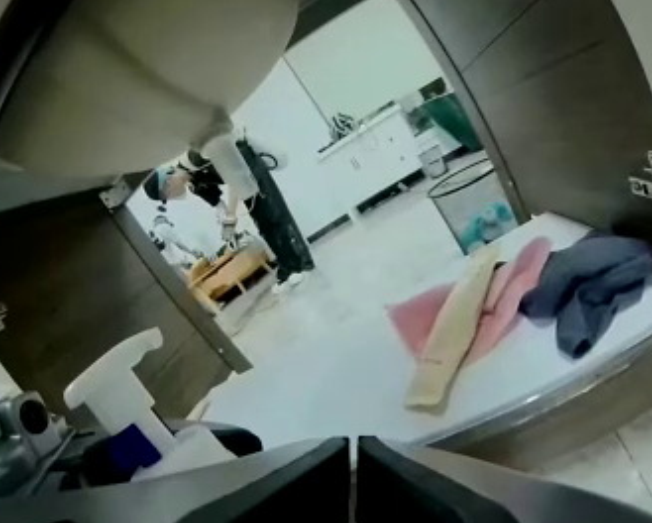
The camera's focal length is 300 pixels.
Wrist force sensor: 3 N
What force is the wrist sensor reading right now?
3 N
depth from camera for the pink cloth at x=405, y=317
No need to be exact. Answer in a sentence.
The depth at the pink cloth at x=405, y=317 is 35 cm.
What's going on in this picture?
A tilted, wide-angle view from a gripper shows a few cloths lying on a white surface, with a person bending over something wooden in the bright room behind.
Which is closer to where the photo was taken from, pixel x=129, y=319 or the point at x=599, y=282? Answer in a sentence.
For pixel x=129, y=319 versus the point at x=599, y=282, closer to the camera is the point at x=599, y=282.
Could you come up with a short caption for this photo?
Laundry duty, seen from a gripper.
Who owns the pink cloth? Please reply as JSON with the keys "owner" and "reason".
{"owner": null, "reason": "The photo doesn't show who the cloth belongs to."}
